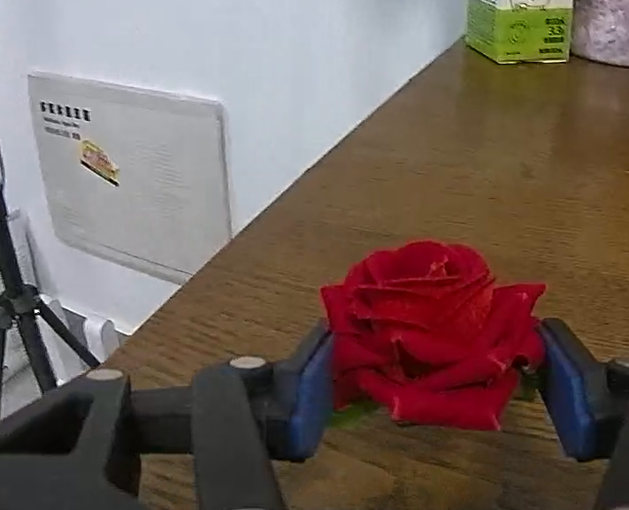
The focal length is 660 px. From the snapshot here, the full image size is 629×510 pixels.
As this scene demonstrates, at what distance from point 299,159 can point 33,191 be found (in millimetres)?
618

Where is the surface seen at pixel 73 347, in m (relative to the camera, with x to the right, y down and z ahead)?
(-0.317, 0.125, 0.820)

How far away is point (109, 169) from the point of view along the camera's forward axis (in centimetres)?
105.5

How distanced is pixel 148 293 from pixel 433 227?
95.0cm

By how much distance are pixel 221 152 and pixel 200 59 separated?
135mm

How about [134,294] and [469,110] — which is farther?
[134,294]

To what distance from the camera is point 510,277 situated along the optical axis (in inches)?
10.47

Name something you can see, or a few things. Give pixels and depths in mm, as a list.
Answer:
- brown wooden table (534, 193): 328 mm

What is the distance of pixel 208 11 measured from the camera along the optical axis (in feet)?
2.74

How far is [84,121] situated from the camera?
1031 millimetres

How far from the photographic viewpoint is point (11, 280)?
0.68 m

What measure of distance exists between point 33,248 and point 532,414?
1286 mm

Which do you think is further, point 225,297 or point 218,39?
point 218,39

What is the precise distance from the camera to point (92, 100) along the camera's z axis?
1.00m

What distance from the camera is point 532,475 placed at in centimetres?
17.7

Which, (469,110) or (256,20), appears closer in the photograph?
(469,110)

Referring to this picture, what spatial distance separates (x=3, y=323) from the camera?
695mm

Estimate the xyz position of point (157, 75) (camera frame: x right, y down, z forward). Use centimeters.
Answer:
(-23.8, -25.5, 92.9)
